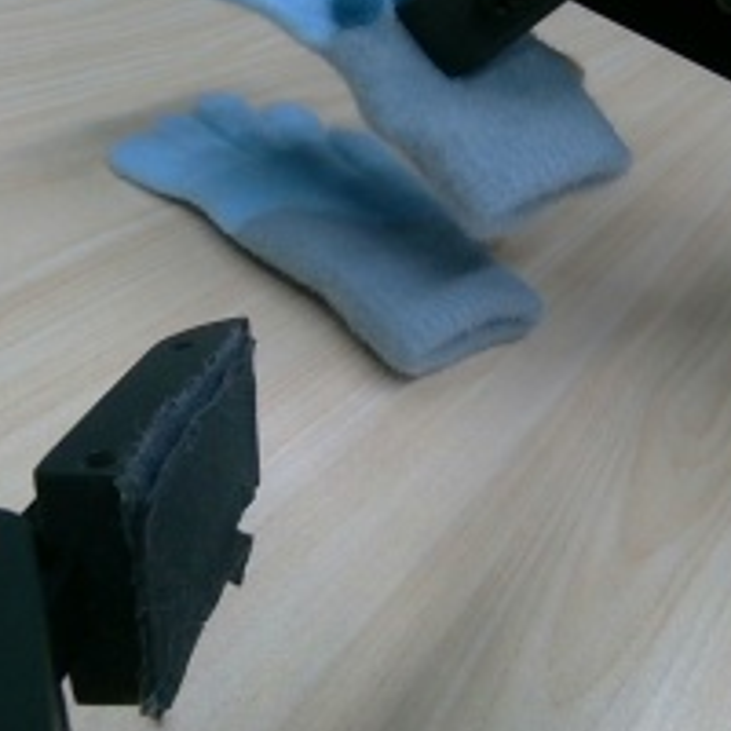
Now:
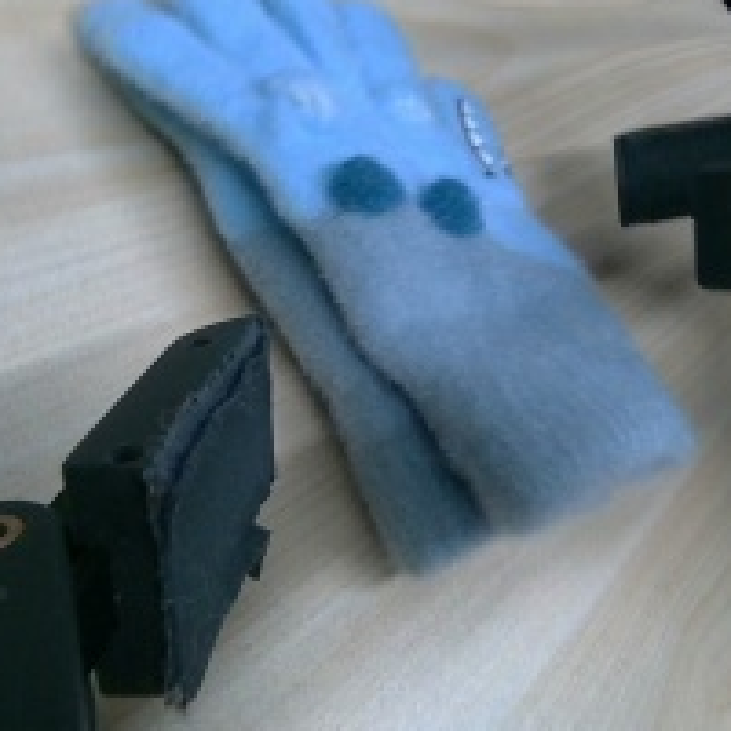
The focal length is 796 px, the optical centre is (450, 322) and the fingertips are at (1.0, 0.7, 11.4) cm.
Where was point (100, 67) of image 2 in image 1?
[129, 179]
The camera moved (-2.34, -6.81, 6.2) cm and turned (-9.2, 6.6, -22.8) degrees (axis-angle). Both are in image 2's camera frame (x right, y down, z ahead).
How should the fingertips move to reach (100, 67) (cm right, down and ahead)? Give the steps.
Match in image 1: (129, 179)
Lens distortion: small
Without the rotation = (129, 179) rotated by (9.2, -6.6, 22.8) degrees = (115, -114)
Disparity in y = -114 − 67 = -181 px
Pixels from centre = -114 − 322 = -436 px
Depth = (focal length × move down − pixels from centre × move ahead) / disparity = (796 × (-6.81) − (-436) × 6.2) / (-181) = (-5420.76 − (-2703.2)) / (-181) = -2717.56 / (-181) = 15.0 cm
Right of the camera = (x − centre x) × depth / focal length = (100 − 450) × 15.0 / 796 = -6.6 cm
Down from the camera = (y − centre y) × depth / focal length = (67 − 322) × 15.0 / 796 = -4.8 cm
From the fingertips = (right, down, depth) − fingertips = (-6.6, -4.8, 15.0) − (1.0, 0.7, 11.4) = (-7.6, -5.5, 3.6) cm
Between the fingers? no
